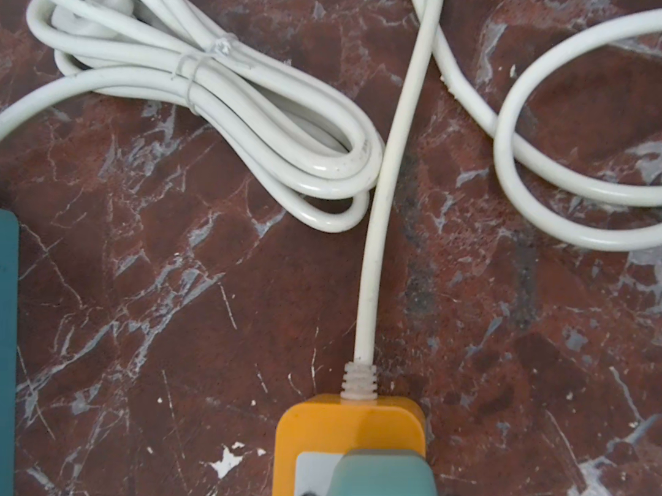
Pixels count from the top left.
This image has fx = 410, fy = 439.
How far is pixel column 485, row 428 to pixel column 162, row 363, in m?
0.136 m
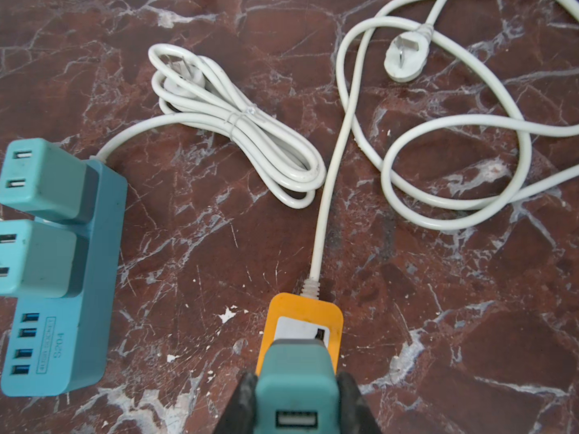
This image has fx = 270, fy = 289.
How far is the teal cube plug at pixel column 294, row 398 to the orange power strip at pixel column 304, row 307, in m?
0.098 m
